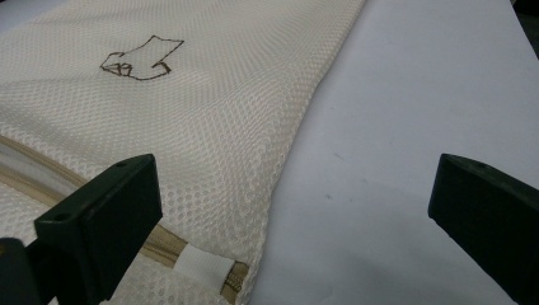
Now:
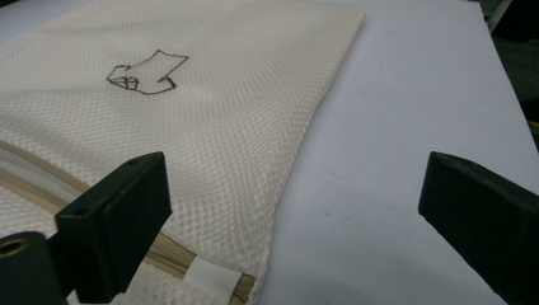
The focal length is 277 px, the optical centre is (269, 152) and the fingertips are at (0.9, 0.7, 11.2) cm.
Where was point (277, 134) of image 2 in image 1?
[273, 112]
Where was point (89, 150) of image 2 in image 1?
[80, 138]
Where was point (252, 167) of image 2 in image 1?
[246, 148]
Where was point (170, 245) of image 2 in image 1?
[160, 233]
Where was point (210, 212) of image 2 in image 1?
[202, 198]
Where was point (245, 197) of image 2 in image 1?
[239, 180]
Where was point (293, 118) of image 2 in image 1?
[290, 96]
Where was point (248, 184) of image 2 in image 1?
[242, 167]
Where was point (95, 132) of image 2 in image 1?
[87, 120]
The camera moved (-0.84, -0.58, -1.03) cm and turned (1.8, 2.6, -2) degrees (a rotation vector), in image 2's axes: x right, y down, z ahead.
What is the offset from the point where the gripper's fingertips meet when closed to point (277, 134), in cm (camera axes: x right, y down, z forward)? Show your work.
In image 1: (273, 112)
Lens distortion: small
With the camera's turn undone = (273, 112) rotated by (-1.8, -2.6, 2) degrees = (262, 121)
Shift in x = 262 − 277 = -15 px
Pixels from centre = 262 − 269 = -7 px
Depth = (focal length × move right − pixels from centre × move ahead) ÷ shift = (277 × (-0.84) − (-7) × (-1.03)) ÷ (-15) = (-232.68 − 7.21) ÷ (-15) = -239.89 ÷ (-15) = 16.0 cm
Right of the camera = (x − centre x) × depth ÷ focal length = (277 − 269) × 16.0 ÷ 277 = 0.5 cm
Down from the camera = (y − centre y) × depth ÷ focal length = (134 − 152) × 16.0 ÷ 277 = -1.0 cm
Offset = (right, down, depth) − fingertips = (0.5, -1.0, 16.0) − (0.9, 0.7, 11.2) = (-0.4, -1.7, 4.8) cm
Would closing now pinch that exact spot? no
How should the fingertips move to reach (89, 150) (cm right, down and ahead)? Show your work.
In image 1: (80, 138)
Lens distortion: small
With the camera's turn undone = (80, 138) rotated by (-1.8, -2.6, 2) degrees = (62, 139)
Shift in x = 62 − 89 = -27 px
Pixels from centre = 62 − 269 = -207 px
Depth = (focal length × move right − pixels from centre × move ahead) ÷ shift = (277 × (-0.84) − (-207) × (-1.03)) ÷ (-27) = (-232.68 − 213.21) ÷ (-27) = -445.89 ÷ (-27) = 16.5 cm
Right of the camera = (x − centre x) × depth ÷ focal length = (89 − 269) × 16.5 ÷ 277 = -10.7 cm
Down from the camera = (y − centre y) × depth ÷ focal length = (150 − 152) × 16.5 ÷ 277 = -0.1 cm
Offset = (right, down, depth) − fingertips = (-10.7, -0.1, 16.5) − (0.9, 0.7, 11.2) = (-11.6, -0.8, 5.3) cm
Would closing now pinch that exact spot? no
